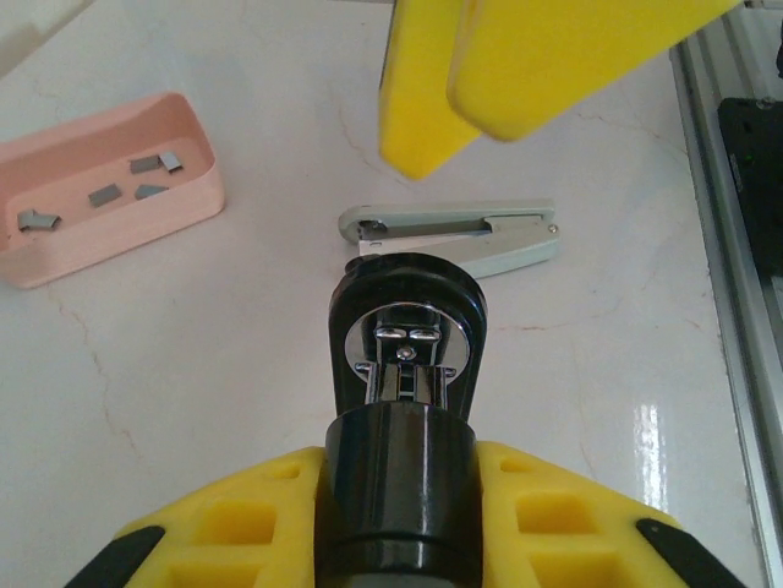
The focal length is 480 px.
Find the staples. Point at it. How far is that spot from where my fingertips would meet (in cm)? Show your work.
Where the fingertips would meet: pixel (400, 472), depth: about 9.4 cm
Staples: pixel (105, 194), depth: about 40.0 cm
Ahead = object depth - fingertip depth = 40.0 - 9.4 = 30.6 cm
Right of the fingertips: about -24.2 cm
Down from the fingertips: about -11.8 cm
Total distance = sqrt(ahead^2 + right^2 + down^2) = sqrt(30.6^2 + (-24.2)^2 + (-11.8)^2) = 40.8 cm
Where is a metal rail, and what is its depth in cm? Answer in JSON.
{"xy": [722, 245], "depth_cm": 34.8}
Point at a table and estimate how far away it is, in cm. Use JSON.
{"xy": [184, 404], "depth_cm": 29.5}
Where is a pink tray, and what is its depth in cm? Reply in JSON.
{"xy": [184, 203], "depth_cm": 35.9}
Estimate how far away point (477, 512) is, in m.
0.070
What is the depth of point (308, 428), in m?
0.283
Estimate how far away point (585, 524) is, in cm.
6.6
